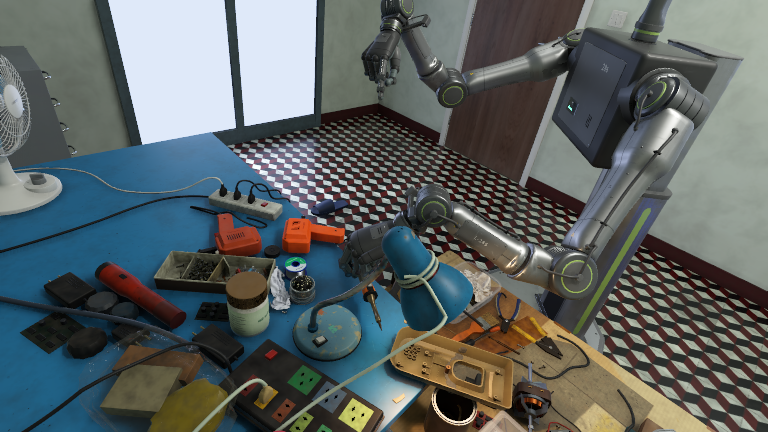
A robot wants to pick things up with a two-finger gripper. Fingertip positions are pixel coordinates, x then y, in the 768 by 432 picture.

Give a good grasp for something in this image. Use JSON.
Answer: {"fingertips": [[287, 290], [317, 289]]}

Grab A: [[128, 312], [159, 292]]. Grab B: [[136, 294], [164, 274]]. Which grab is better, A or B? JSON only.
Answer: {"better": "A", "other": "finger_hits_object"}

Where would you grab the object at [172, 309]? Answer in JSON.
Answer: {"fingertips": [[124, 309], [157, 291]]}

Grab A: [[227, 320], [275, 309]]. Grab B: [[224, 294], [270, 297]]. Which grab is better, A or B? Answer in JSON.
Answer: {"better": "B", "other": "slips"}

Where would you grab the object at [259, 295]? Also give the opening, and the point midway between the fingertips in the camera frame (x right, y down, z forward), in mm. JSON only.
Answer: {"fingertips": [[223, 299], [270, 292]], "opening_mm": 90, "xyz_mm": [-272, 160, 796]}

